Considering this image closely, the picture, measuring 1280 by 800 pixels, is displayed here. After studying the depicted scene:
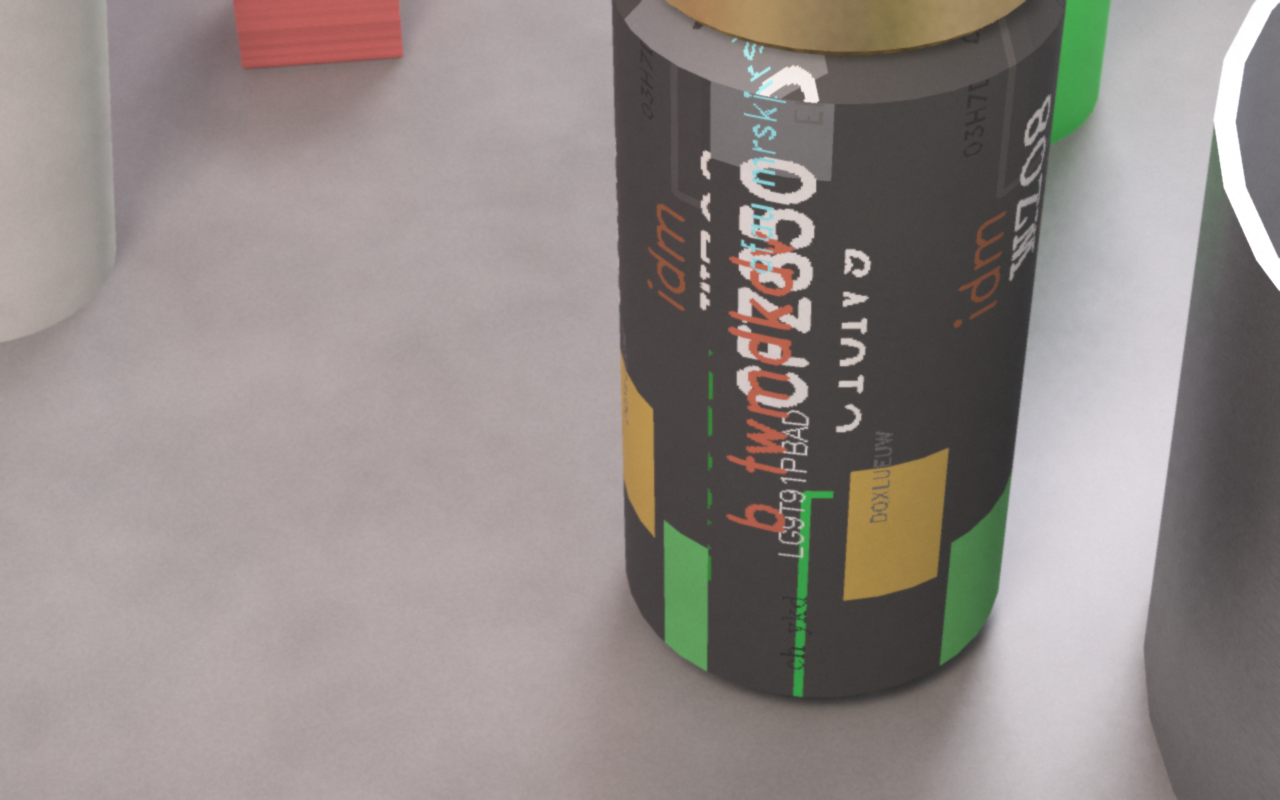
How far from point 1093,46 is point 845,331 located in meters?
0.21

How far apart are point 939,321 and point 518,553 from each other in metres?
0.12

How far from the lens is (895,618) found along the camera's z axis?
0.42 metres

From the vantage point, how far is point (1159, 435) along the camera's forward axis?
1.609 ft

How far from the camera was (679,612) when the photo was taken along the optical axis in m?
0.43

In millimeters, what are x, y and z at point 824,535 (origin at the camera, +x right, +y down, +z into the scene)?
(30, 22, 405)

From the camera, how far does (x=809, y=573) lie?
16.17 inches

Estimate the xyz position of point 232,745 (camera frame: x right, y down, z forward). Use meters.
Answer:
(-0.072, 0.061, 0.432)

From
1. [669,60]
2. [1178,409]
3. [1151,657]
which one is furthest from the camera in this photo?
[1151,657]

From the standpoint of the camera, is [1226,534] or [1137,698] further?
[1137,698]

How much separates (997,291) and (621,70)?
0.07 meters

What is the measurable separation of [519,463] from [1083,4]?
0.17 metres

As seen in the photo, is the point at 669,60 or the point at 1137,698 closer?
the point at 669,60

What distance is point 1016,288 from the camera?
39.1cm

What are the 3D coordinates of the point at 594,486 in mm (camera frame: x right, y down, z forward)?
(-9, 17, 481)

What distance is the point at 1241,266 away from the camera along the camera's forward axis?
0.35 metres

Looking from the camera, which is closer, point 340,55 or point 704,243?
point 704,243

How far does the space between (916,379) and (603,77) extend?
0.736 ft

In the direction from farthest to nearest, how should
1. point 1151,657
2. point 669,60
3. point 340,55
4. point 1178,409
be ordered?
point 340,55 > point 1151,657 > point 1178,409 > point 669,60

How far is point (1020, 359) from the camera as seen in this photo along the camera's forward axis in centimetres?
40.8

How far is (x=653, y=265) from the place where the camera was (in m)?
0.39

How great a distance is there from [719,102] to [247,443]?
0.17m

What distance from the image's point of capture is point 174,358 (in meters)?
0.51
